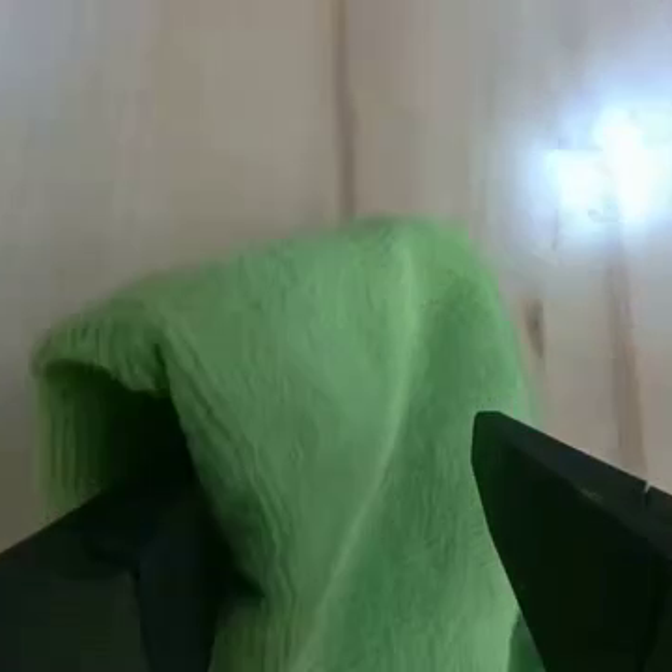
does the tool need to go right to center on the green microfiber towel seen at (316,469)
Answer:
no
